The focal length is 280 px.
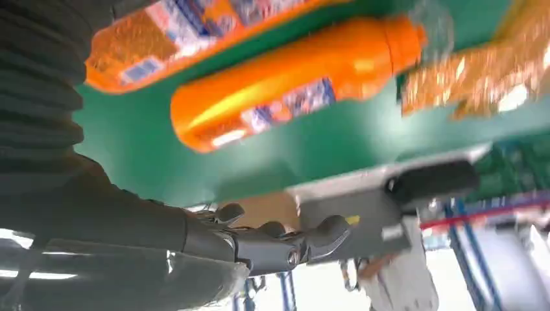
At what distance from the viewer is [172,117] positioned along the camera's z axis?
1.011 ft

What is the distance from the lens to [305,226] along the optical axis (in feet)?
3.305

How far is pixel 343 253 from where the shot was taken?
3.071 ft

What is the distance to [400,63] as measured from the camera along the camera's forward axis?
0.281 meters

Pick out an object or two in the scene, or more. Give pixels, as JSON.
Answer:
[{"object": "orange bottles", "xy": [292, 91]}]

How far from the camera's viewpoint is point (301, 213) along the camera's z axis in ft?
3.384

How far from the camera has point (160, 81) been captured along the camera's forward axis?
32.2 centimetres
